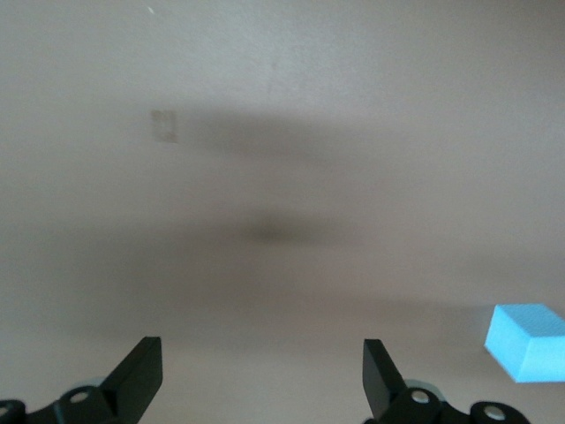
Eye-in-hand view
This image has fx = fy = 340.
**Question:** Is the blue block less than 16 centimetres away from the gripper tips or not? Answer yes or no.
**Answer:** No

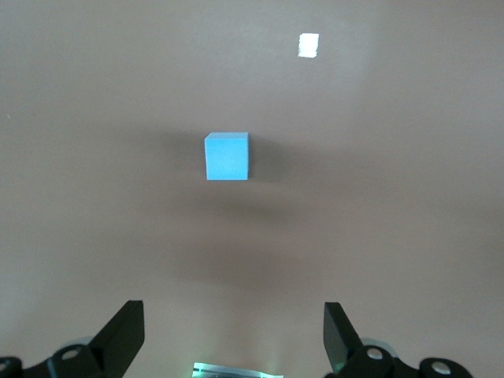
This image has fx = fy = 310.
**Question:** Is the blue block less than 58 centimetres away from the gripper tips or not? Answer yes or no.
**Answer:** Yes

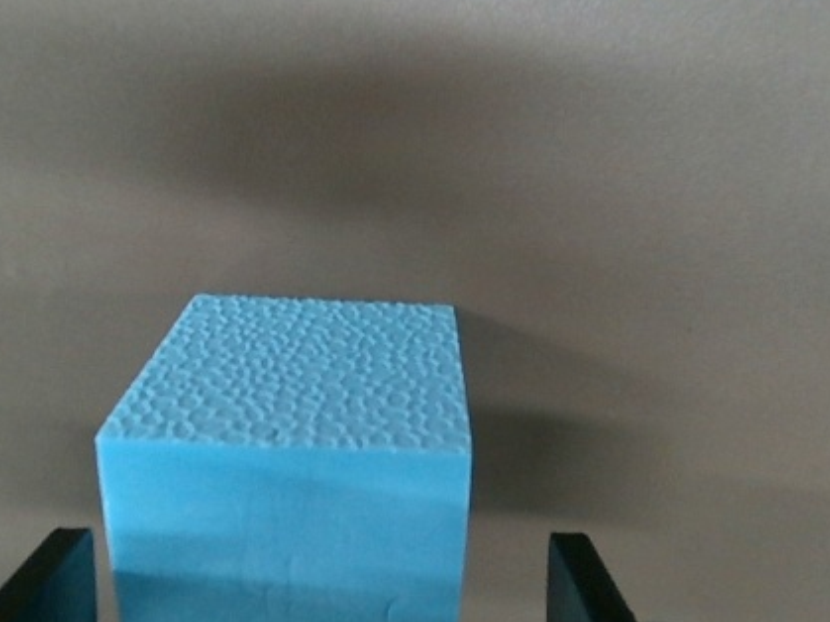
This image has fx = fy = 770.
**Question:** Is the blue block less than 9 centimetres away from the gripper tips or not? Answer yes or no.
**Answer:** Yes

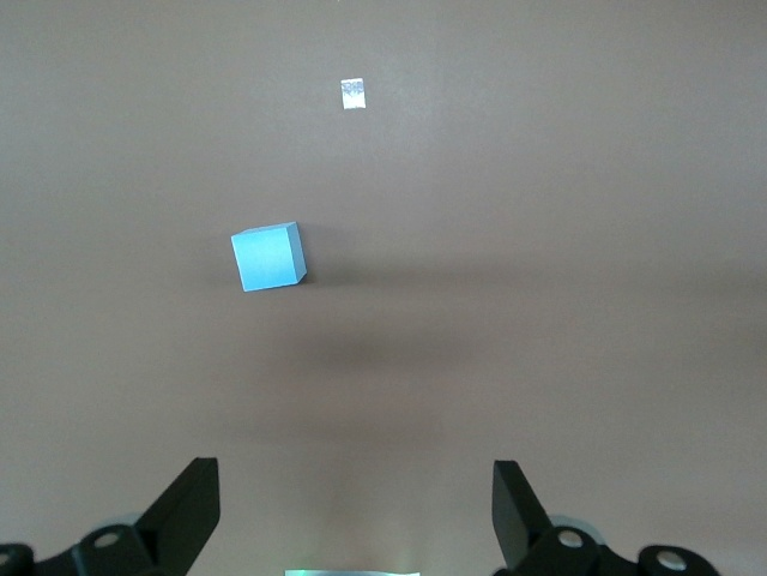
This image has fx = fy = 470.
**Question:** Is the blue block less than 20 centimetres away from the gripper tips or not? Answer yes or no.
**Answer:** No

